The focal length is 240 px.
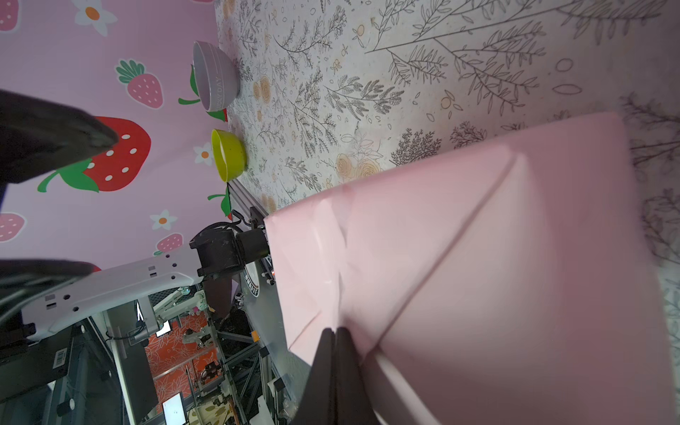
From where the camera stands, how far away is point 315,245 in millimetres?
96

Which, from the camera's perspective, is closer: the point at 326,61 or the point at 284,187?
the point at 326,61

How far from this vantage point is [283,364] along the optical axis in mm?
674

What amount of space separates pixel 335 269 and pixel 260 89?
0.41m

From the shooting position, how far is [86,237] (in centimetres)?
58.4

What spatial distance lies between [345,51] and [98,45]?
559 mm

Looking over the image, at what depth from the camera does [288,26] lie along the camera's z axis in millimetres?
305

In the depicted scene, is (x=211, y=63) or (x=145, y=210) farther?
(x=145, y=210)

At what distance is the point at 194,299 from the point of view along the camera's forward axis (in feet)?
4.25

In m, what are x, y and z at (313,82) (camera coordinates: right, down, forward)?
(-0.028, -0.141, 0.290)

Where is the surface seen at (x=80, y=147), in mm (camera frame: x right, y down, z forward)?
(-86, -19, 80)

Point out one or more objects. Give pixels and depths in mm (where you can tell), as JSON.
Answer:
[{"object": "yellow-green bowl", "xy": [227, 154], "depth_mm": 512}, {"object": "grey bowl", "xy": [213, 77], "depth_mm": 428}, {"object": "folded paper", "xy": [478, 258]}]

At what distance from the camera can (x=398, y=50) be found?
0.19m

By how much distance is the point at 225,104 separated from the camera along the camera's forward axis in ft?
1.58

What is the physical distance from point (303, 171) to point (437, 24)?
0.775 feet

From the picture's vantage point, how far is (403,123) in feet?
0.67

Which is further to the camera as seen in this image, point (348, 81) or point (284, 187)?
point (284, 187)

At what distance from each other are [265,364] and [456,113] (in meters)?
0.91
